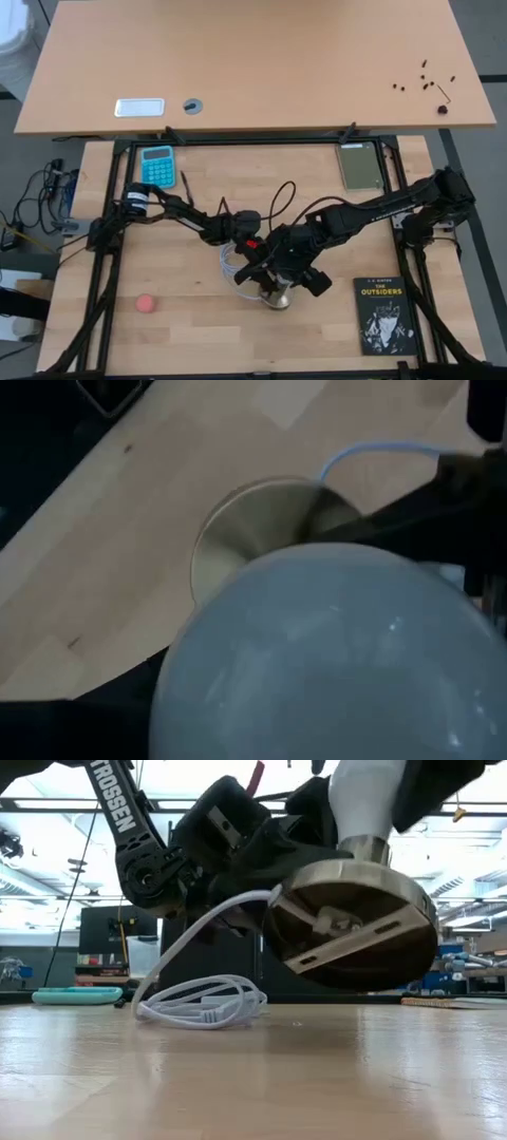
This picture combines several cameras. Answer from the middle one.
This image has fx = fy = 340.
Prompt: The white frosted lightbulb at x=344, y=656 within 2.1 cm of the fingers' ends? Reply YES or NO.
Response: NO

